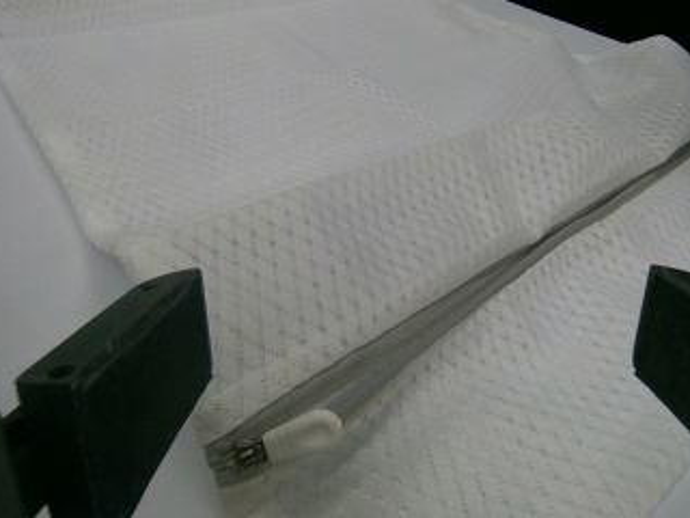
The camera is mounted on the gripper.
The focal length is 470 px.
| additional distance the point at 604,223 beyond the point at 346,443 | 8 cm. |
| nearer to lens (the point at 225,238 / the point at 415,134) | The point at 225,238. |
| camera range gap the point at 266,78 over the point at 391,493 | 18 cm. |
